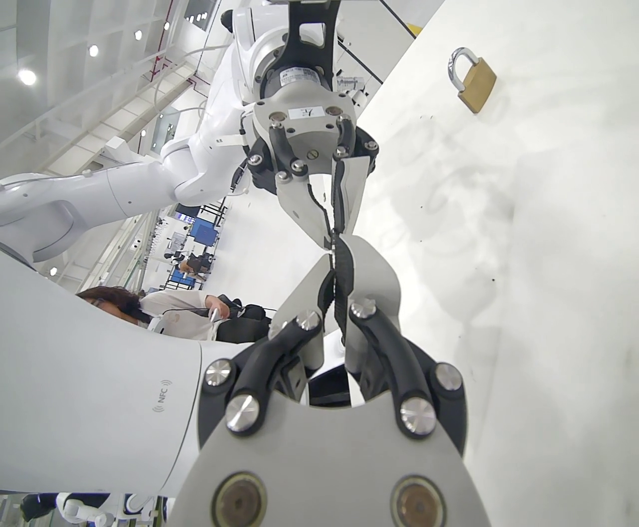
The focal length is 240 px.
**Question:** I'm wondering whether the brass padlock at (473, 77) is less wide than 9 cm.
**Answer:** yes

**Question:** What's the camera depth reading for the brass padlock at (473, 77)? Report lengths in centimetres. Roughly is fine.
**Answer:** approx. 24 cm

